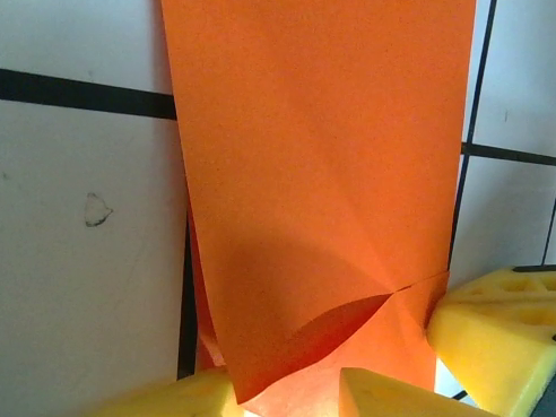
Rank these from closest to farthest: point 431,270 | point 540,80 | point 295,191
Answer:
point 295,191 → point 431,270 → point 540,80

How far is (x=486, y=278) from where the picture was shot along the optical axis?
0.514ft

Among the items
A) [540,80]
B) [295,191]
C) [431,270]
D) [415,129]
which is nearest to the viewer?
[295,191]

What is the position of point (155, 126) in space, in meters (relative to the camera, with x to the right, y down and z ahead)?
(-0.020, -0.014, 0.074)

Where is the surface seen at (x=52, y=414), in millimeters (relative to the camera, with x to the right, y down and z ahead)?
(-37, 33, 71)

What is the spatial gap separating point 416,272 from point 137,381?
0.090m

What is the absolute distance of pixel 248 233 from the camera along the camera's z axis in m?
0.090

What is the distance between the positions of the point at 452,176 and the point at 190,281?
0.311ft

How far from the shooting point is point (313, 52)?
3.66 inches

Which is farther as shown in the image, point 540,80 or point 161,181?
point 540,80

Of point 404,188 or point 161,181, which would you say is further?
point 404,188

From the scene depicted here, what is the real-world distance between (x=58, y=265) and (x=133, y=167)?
0.062 feet

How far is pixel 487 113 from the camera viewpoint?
0.493 feet

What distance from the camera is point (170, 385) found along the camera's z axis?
0.262 feet

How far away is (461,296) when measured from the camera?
14.8cm

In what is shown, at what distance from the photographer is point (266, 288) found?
0.313 feet

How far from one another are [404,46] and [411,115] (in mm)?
18

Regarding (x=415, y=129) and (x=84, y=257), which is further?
(x=415, y=129)

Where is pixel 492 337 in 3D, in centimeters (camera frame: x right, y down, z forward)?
(6.3, 3.8, 12.9)

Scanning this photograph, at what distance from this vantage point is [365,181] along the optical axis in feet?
0.368

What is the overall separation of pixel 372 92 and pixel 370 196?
2.6 cm

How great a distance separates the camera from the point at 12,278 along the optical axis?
0.064 metres
